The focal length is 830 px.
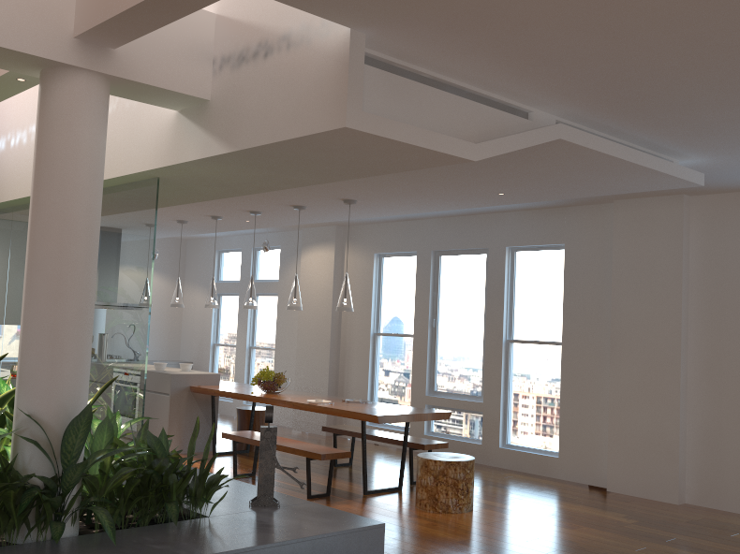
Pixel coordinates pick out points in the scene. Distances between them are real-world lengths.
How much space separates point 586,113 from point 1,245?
491 cm

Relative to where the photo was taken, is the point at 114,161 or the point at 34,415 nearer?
the point at 34,415

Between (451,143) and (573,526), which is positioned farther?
(573,526)

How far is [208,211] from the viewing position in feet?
28.1

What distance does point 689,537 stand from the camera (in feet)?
19.6

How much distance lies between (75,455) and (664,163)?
4.06 meters

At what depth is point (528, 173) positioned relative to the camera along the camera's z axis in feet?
19.0

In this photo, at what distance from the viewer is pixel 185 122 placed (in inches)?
182

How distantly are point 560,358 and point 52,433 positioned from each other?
5.63m

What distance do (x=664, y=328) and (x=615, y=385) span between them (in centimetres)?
72

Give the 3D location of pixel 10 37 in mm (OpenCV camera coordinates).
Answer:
(-1613, -1075, 3734)

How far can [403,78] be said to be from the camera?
4038mm

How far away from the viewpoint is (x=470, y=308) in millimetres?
9277

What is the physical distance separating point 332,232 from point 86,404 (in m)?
6.94

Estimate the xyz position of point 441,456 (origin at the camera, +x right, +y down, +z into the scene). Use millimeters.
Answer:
(575, 1438, 6675)

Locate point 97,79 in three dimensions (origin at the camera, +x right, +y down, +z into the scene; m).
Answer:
(-1.32, -0.96, 4.04)

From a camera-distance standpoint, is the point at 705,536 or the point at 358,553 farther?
the point at 705,536

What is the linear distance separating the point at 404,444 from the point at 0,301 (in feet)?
11.8

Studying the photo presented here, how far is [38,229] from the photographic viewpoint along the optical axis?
12.9 feet

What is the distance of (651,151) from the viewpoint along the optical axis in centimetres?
569

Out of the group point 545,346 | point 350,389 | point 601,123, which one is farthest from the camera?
point 350,389

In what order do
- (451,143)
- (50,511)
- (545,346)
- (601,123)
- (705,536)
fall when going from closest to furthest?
1. (50,511)
2. (451,143)
3. (601,123)
4. (705,536)
5. (545,346)

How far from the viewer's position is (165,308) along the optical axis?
13.4 metres
